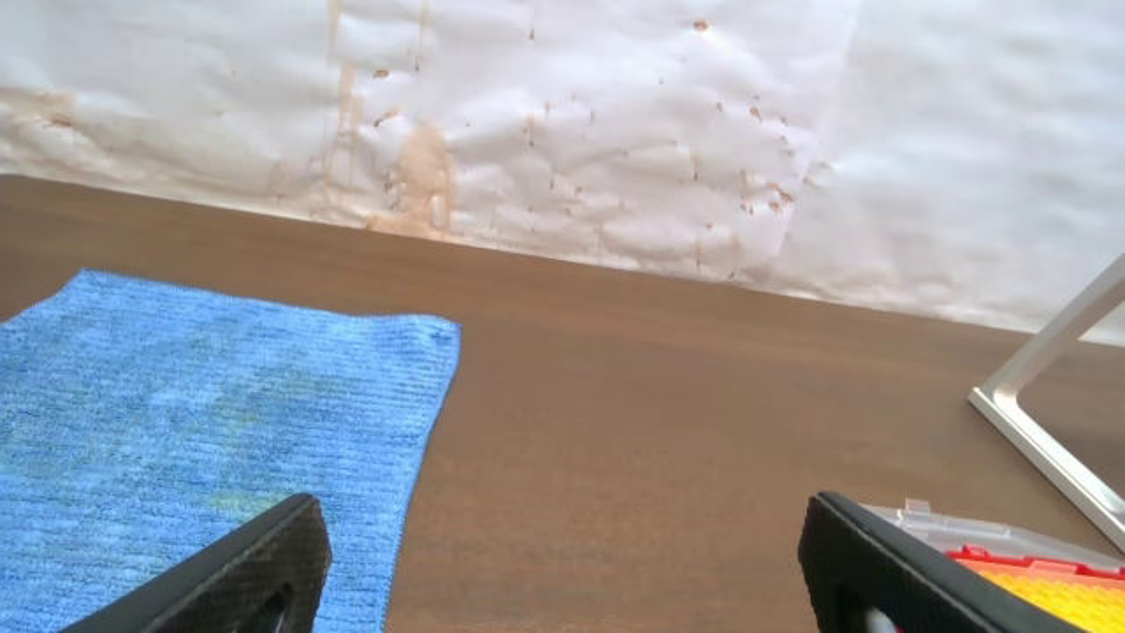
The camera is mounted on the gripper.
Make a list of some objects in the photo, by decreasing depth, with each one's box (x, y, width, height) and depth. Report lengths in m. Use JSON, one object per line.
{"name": "white metal stand", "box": [969, 255, 156, 297], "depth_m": 0.481}
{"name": "clear plastic container", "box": [865, 499, 260, 72], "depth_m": 0.345}
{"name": "blue towel", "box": [0, 271, 459, 360], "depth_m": 0.323}

